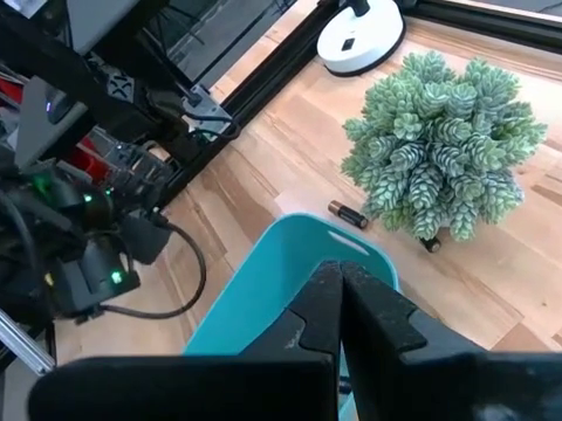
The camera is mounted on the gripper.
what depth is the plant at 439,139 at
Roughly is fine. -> approx. 0.25 m
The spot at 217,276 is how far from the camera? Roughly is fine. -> approx. 0.49 m
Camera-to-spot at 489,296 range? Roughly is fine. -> approx. 0.30 m
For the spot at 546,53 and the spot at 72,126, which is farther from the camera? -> the spot at 72,126
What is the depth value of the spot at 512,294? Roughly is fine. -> approx. 0.29 m
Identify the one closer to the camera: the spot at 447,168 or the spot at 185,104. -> the spot at 447,168
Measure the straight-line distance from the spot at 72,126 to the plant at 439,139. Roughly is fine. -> approx. 0.95 m
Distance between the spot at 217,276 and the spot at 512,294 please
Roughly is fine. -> approx. 0.33 m
